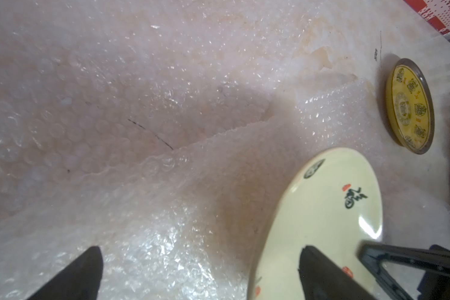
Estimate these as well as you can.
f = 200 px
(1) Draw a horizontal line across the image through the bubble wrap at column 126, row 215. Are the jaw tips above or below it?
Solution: Below.
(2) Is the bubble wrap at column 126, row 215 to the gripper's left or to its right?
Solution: left
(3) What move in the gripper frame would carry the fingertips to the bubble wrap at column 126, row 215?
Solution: Left 5.4 centimetres / down 2.4 centimetres / forward 4.9 centimetres.
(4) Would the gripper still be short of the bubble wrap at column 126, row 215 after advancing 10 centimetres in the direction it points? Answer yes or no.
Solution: No.
